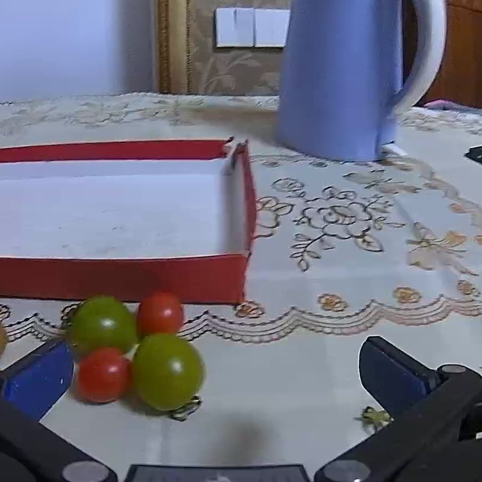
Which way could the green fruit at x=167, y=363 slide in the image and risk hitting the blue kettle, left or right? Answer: right
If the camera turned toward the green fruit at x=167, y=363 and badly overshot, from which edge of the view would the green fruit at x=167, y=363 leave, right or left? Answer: right
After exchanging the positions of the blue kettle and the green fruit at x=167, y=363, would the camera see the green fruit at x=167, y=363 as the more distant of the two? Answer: yes
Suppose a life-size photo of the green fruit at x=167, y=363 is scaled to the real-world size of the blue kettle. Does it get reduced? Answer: no
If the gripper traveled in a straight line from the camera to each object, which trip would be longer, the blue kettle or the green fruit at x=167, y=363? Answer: the blue kettle
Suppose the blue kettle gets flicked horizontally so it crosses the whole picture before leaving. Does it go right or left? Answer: left
